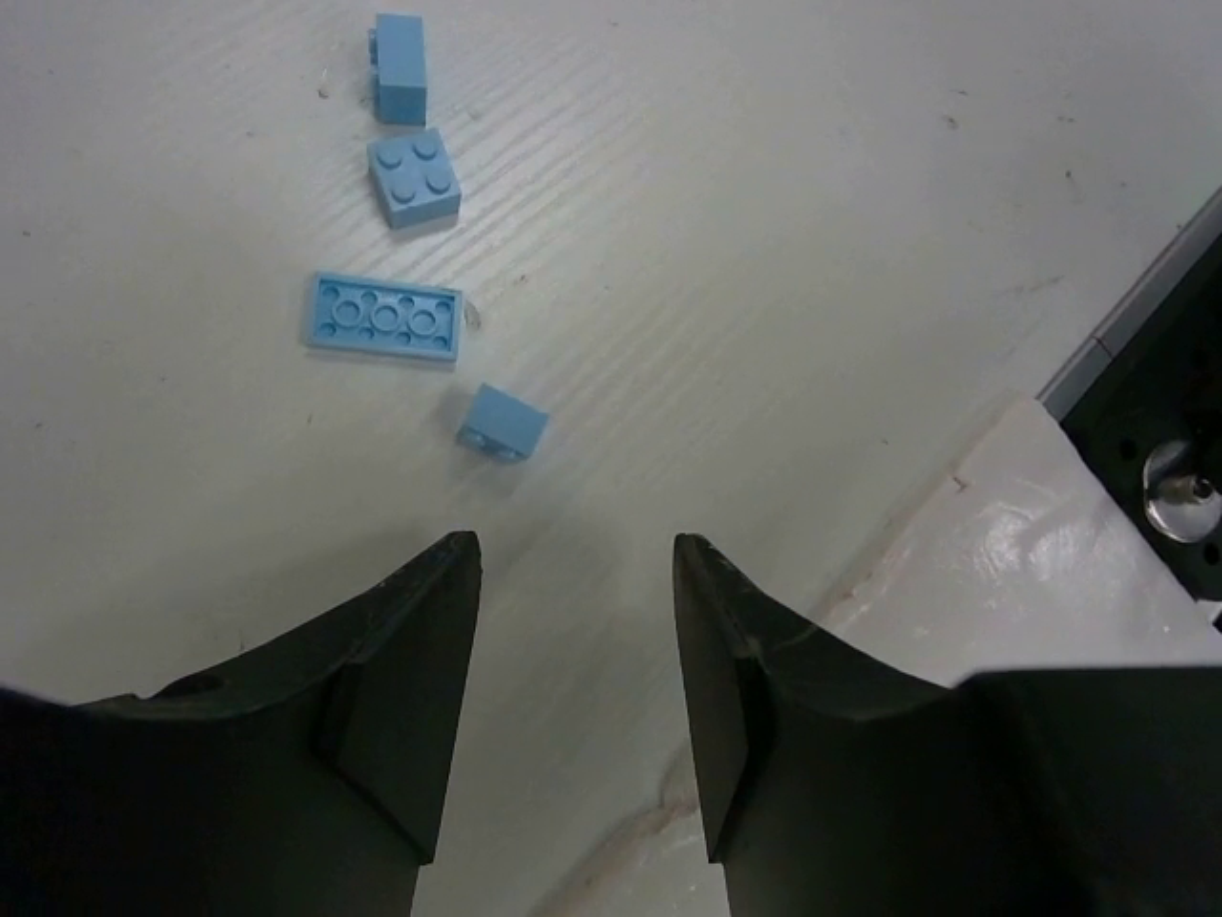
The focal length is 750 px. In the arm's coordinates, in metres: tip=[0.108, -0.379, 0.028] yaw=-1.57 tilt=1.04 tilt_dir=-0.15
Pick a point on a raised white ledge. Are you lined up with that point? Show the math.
Raised white ledge: at (1033, 553)
Spot straight below the gripper: (564, 553)
Gap right in the image ~ 0.128 m
Gap up in the image ~ 0.000 m
Image right, in the arm's axes = (cos(yaw), sin(yaw)) = (cos(-1.57), sin(-1.57)) = (0.001, -1.000)
Image up, in the arm's axes = (-sin(yaw), cos(yaw)) = (1.000, 0.001)
Move = gap right * image right + gap up * image up = 0.128 * (0.001, -1.000) + 0.000 * (1.000, 0.001) = (0.000, -0.128) m
Target = tip + move = (0.108, -0.379) + (0.000, -0.128) = (0.108, -0.507) m
Distance to move = sqrt(0.000**2 + (-0.128)**2) = 0.128 m
Lined up (within 0.02 m)? 0.128 >= 0.02, so no
